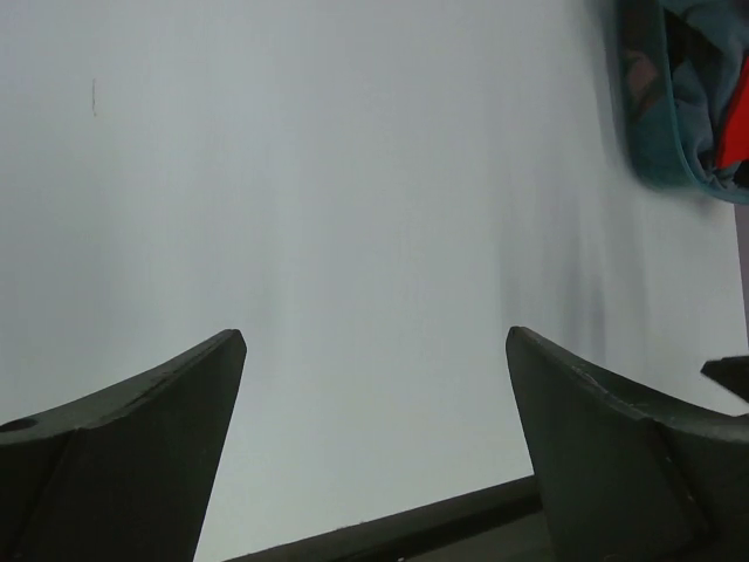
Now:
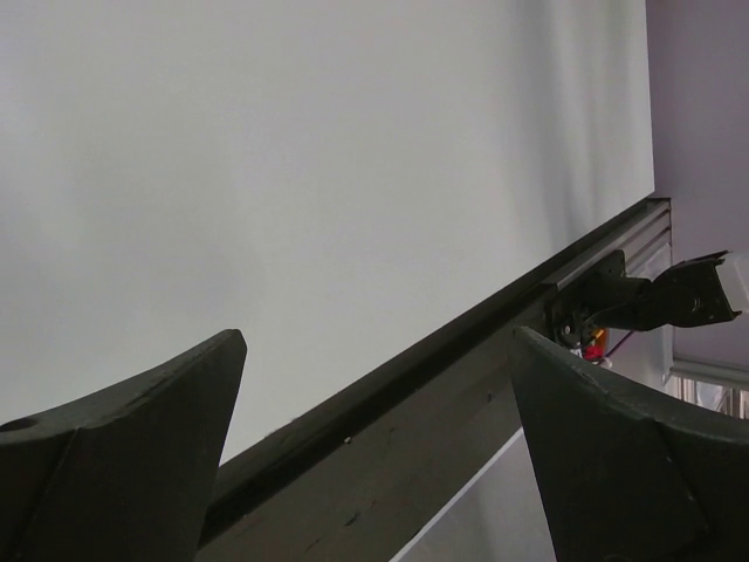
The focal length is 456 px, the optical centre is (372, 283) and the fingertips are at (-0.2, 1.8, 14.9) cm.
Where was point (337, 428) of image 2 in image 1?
[390, 550]
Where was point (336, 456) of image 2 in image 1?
out of view
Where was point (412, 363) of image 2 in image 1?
[469, 512]
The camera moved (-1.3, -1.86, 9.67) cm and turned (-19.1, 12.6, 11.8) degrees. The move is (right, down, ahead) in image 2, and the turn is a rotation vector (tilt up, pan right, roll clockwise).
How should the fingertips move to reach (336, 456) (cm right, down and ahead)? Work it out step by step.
Match in image 1: out of view, so can't triangulate
Depth by eye ≈ 32.0 cm
Right of the camera = (x - centre x) × depth / focal length = (336 - 372) × 32.0 / 456 = -2.5 cm
Down from the camera = (y - centre y) × depth / focal length = (456 - 283) × 32.0 / 456 = 12.1 cm
From the fingertips = (right, down, depth) - fingertips = (-2.5, 12.1, 32.0) - (-0.2, 1.8, 14.9) = (-2.3, 10.3, 17.1) cm
Between the fingers? no
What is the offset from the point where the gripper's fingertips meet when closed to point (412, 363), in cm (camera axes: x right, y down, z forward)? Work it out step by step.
Match in image 1: (469, 512)
Lens distortion: small
Without the rotation = (469, 512) rotated by (19.1, -12.6, -11.8) degrees = (388, 329)
Shift in y = 329 - 363 = -34 px
Pixels from centre = 329 - 283 = 46 px
Depth = (focal length × move down - pixels from centre × move ahead) / shift = (456 × (-1.86) - 46 × 9.67) / (-34) = (-848.16 - 444.82) / (-34) = -1292.98 / (-34) = 38.0 cm
Right of the camera = (x - centre x) × depth / focal length = (412 - 372) × 38.0 / 456 = 3.3 cm
Down from the camera = (y - centre y) × depth / focal length = (363 - 283) × 38.0 / 456 = 6.7 cm
From the fingertips = (right, down, depth) - fingertips = (3.3, 6.7, 38.0) - (-0.2, 1.8, 14.9) = (3.5, 4.9, 23.1) cm
Between the fingers? no
